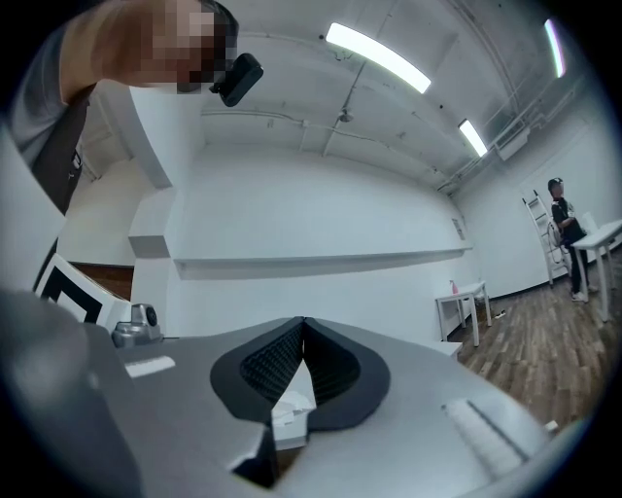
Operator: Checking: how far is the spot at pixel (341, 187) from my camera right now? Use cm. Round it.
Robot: 183 cm
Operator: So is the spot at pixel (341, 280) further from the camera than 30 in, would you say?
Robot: Yes
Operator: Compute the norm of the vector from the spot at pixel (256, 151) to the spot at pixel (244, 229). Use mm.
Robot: 1216 mm
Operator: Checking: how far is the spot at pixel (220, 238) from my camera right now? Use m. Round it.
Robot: 1.18 m
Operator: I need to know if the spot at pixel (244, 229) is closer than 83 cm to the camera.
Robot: No
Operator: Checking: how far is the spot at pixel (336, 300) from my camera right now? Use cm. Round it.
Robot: 142 cm
